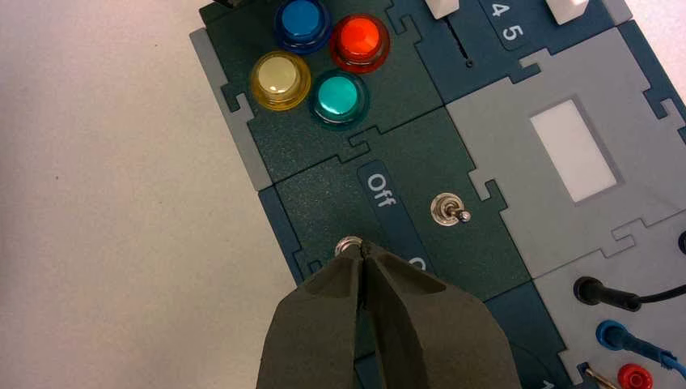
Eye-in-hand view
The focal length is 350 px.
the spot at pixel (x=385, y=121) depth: 18 centimetres
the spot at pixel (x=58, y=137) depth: 20 centimetres
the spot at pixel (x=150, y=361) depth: 18 centimetres
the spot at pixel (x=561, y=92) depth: 18 centimetres
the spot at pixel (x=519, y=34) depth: 18 centimetres
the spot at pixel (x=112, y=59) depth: 20 centimetres
